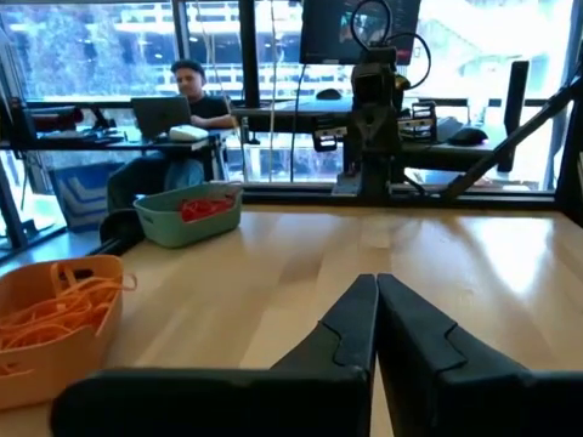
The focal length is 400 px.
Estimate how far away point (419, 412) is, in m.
0.068
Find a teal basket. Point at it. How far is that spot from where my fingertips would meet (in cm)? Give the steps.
Where the fingertips would meet: at (377, 291), depth ≈ 11.0 cm
Teal basket: at (174, 234), depth ≈ 55.0 cm
Forward = object depth - fingertip depth = 55.0 - 11.0 = 44.0 cm
Right of the fingertips ≈ -24.4 cm
Down from the fingertips ≈ -0.2 cm
Distance = sqrt(forward^2 + right^2 + down^2) = sqrt(44.0^2 + (-24.4)^2 + (-0.2)^2) = 50.3 cm
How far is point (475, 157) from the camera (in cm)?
93.4
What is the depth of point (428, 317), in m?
0.077
